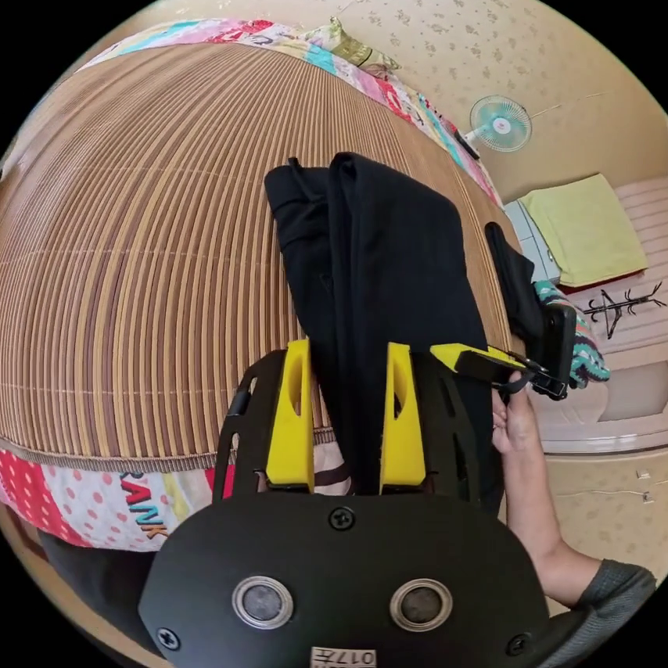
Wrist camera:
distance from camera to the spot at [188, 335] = 134 millimeters
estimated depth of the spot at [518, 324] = 483 millimeters
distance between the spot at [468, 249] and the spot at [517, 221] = 1725 millimeters
